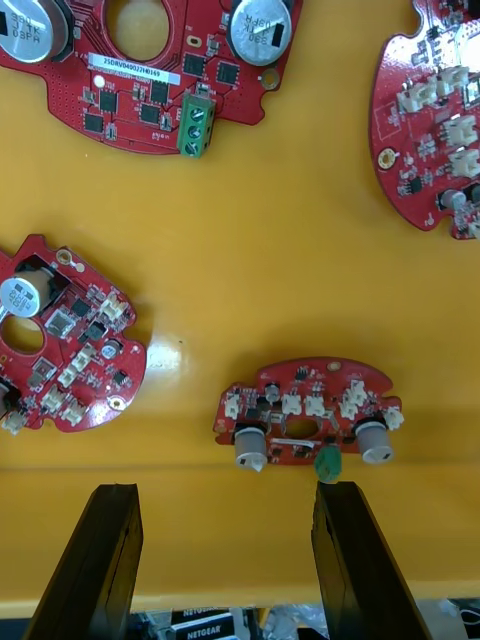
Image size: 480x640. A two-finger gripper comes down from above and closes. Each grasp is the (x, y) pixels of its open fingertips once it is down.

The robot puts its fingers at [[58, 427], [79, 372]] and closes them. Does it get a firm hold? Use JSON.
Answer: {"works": false, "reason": "slips"}

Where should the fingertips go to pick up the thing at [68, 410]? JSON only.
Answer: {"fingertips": [[20, 372], [109, 430]]}

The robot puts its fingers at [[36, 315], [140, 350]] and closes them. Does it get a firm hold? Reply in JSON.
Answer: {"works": false, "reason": "slips"}

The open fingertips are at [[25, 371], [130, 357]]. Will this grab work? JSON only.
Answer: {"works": false, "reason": "blocked"}

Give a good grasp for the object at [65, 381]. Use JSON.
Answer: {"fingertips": [[50, 343], [106, 381]]}

